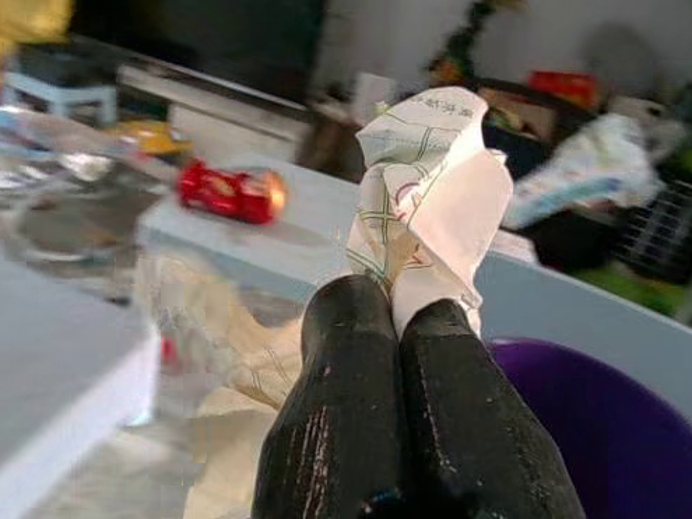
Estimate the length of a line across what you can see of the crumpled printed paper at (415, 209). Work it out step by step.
True span ≈ 3.1 cm
Edges: (359, 204), (502, 218)
Span in the image = √((502 − 359)² + (218 − 204)²) = 144 px
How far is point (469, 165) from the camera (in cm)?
11.3
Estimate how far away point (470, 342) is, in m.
0.078
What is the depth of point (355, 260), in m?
0.108
